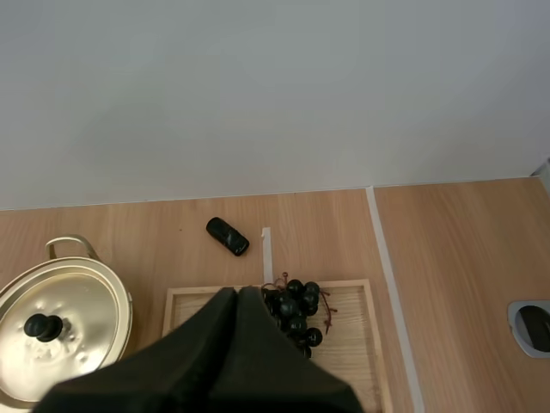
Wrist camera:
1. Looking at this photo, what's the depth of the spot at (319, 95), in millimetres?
358
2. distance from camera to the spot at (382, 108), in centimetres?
38.1
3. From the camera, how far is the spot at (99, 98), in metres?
0.343
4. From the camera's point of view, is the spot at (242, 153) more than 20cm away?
yes
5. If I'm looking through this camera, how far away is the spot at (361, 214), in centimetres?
50.7
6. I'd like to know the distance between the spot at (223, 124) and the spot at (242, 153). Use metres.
0.060
